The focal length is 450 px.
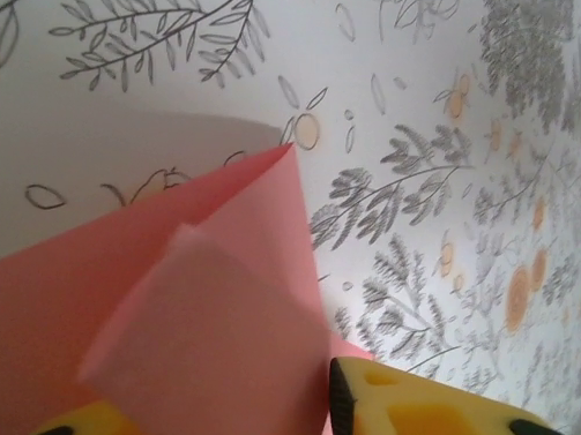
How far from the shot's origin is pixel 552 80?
0.272 m

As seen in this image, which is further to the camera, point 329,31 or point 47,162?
point 329,31

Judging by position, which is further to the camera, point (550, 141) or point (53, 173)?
point (550, 141)

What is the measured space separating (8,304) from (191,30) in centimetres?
5.9

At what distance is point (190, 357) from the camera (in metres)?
0.065

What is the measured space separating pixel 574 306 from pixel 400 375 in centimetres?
38.1

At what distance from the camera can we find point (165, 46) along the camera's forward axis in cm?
8.4

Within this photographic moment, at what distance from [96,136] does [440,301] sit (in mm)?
152

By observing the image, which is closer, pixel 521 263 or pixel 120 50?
pixel 120 50

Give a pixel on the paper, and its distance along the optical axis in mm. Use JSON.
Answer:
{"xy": [209, 361], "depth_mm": 68}

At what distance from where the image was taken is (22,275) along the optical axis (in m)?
0.070

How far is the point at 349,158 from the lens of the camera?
130mm

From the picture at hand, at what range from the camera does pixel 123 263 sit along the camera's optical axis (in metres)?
0.082

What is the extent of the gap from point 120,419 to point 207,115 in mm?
58

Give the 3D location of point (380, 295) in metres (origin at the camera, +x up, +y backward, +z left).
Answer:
(-0.026, -0.150, -0.030)

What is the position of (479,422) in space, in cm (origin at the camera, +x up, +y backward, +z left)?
(-2.9, -6.3, -2.6)

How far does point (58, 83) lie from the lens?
0.071 m

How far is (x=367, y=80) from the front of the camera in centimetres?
13.3
